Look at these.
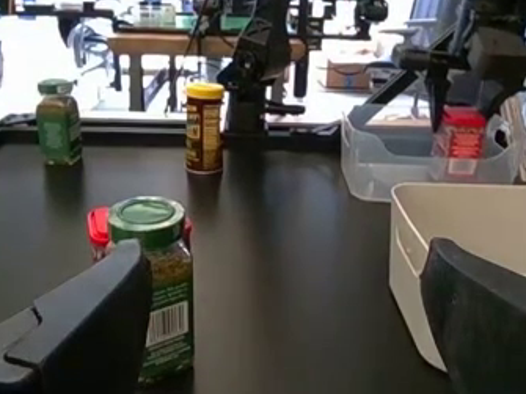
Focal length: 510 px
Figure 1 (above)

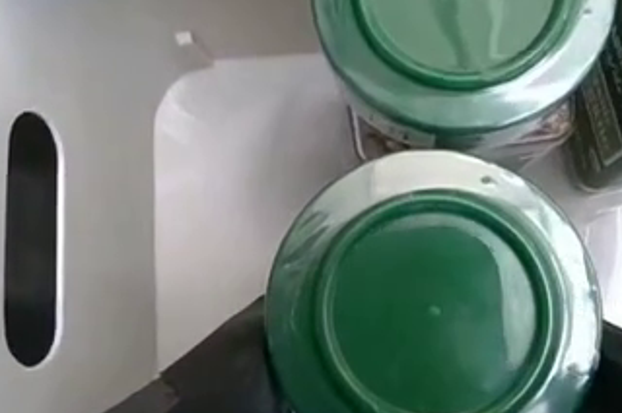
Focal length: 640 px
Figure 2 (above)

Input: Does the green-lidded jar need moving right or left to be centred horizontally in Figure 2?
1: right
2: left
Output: 2: left
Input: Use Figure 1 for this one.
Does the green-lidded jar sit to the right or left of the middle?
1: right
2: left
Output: 2: left
